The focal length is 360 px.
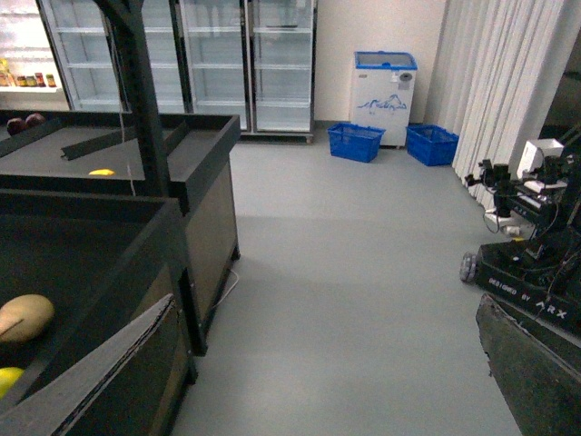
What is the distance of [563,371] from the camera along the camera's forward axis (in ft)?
0.23

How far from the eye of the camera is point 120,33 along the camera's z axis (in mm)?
796

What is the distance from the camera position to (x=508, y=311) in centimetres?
8.8

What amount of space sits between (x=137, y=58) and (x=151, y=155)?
229mm

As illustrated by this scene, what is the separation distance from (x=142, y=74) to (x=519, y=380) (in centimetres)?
93.2

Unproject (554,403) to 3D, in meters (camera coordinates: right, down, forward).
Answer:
(0.054, 0.037, 0.074)

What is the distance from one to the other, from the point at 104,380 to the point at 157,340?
18 mm

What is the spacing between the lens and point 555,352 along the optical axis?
0.07 meters

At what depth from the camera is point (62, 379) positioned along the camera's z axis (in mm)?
69

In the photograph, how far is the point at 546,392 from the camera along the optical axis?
0.249ft

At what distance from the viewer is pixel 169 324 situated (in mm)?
93

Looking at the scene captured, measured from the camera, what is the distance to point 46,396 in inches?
2.54

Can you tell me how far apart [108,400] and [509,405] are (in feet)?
0.30

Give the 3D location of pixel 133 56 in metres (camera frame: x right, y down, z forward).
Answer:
(-0.357, -0.377, 0.815)
